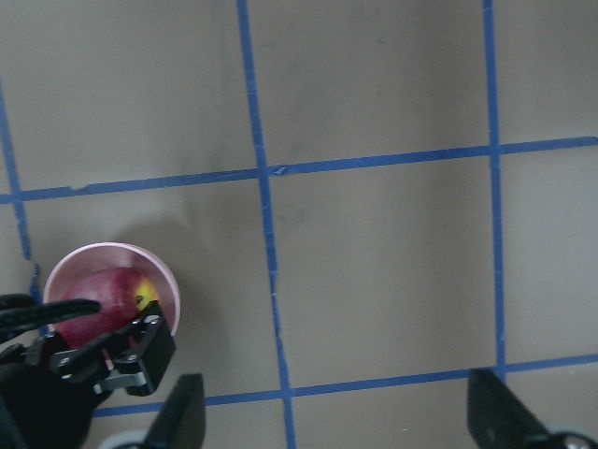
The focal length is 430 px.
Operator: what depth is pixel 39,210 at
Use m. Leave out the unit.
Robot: 0.431
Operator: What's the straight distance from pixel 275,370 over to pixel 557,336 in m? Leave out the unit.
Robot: 0.311
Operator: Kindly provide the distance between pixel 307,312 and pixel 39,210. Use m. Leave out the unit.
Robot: 0.289
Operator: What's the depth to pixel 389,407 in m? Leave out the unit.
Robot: 0.479
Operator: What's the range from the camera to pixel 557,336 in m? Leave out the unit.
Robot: 0.474
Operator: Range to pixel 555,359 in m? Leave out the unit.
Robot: 0.478
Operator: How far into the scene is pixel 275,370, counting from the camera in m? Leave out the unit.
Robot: 0.467
